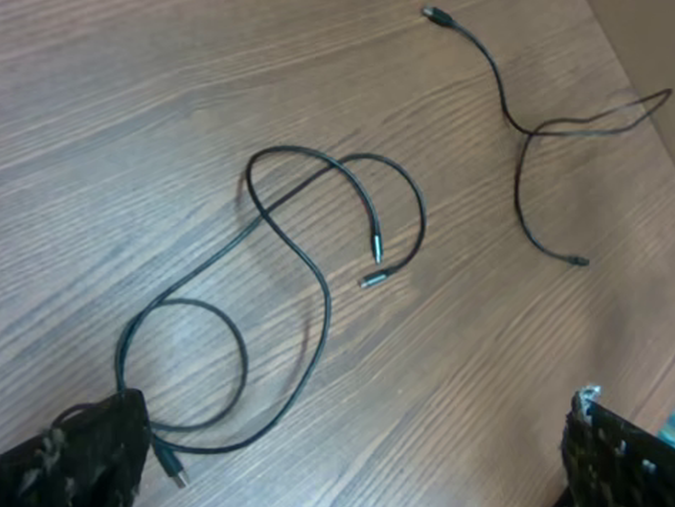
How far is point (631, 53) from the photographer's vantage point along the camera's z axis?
711 millimetres

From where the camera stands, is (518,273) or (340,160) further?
(518,273)

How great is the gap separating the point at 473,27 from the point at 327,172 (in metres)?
0.32

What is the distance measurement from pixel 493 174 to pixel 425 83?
14.2 cm

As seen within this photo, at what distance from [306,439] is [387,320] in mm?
143

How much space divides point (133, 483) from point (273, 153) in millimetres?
412

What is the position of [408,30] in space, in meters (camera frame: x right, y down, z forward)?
(0.090, -0.278, 0.574)

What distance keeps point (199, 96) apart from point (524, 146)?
0.42m

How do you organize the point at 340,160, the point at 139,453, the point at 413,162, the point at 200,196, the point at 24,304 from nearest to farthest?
the point at 139,453
the point at 24,304
the point at 200,196
the point at 340,160
the point at 413,162

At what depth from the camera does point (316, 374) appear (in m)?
0.45

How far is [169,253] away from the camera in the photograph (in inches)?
16.65

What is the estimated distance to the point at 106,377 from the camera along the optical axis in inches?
15.26

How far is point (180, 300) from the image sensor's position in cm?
41.8

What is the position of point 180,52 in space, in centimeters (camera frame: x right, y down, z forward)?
(-15.3, -19.7, 46.1)

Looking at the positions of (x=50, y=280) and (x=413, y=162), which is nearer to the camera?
(x=50, y=280)

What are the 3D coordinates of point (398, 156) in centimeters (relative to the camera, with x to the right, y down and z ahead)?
(7.1, -11.2, 53.3)

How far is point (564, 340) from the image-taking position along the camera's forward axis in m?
0.58

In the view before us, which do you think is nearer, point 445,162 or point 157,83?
point 157,83

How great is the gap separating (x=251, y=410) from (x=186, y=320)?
0.330 ft

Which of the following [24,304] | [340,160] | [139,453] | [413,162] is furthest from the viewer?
[413,162]

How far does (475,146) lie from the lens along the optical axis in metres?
0.58

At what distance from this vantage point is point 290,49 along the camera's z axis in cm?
50.6

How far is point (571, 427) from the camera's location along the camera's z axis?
91 mm
